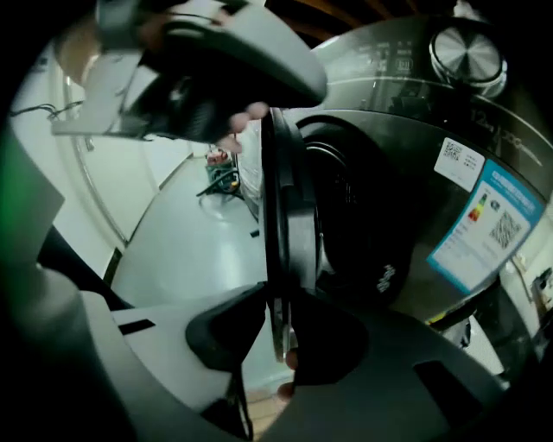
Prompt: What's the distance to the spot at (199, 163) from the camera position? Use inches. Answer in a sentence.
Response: Along the camera's viewing axis, the spot at (199, 163) is 93.1 in out.

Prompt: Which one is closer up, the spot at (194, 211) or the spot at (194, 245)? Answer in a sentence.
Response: Of the two, the spot at (194, 211) and the spot at (194, 245), the one nearest the camera is the spot at (194, 245).

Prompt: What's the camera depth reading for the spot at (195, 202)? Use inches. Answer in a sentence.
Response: The spot at (195, 202) has a depth from the camera of 50.0 in.

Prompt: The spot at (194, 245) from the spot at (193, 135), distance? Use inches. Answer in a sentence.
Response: The direct distance between the spot at (194, 245) and the spot at (193, 135) works out to 38.5 in.

